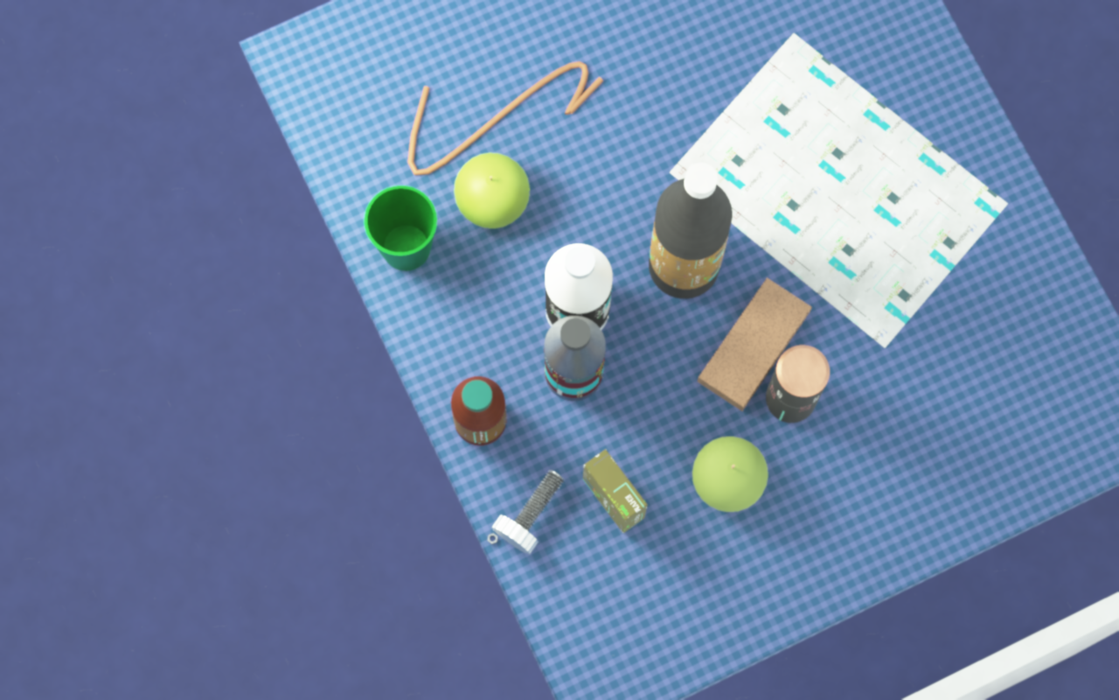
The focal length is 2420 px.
At what distance from the camera does the box at column 614, row 491 appear? Answer in a sentence.

The estimated depth of the box at column 614, row 491 from the camera is 2.44 metres.

The bottle at column 690, row 234 further away than the spot at column 102, row 604?

No.

Quick sanity check: the spot at column 367, row 15 more than 1 metre out from the camera?

Yes.

How far is the spot at column 668, row 599 from me, looking through this camera? Answer in a sentence.

The estimated depth of the spot at column 668, row 599 from the camera is 2.49 metres.

From the box at column 614, row 491, how far is the bottle at column 690, row 234? Answer in a sentence.

A straight line from the box at column 614, row 491 to the bottle at column 690, row 234 would be 0.27 metres long.

How far do you reckon the spot at column 668, row 599 is from the spot at column 618, row 509? Answer in a sentence.

The distance of the spot at column 668, row 599 from the spot at column 618, row 509 is about 0.13 metres.

What's the z-distance of the spot at column 809, row 335 from the camera? Answer in a sentence.

From where the picture was taken, the spot at column 809, row 335 is about 2.56 metres away.

what's the gap in depth from the spot at column 1028, row 662 to the spot at column 618, row 509
Answer in a sentence.

Compared with the spot at column 1028, row 662, the spot at column 618, row 509 is farther from the lens by 0.32 metres.

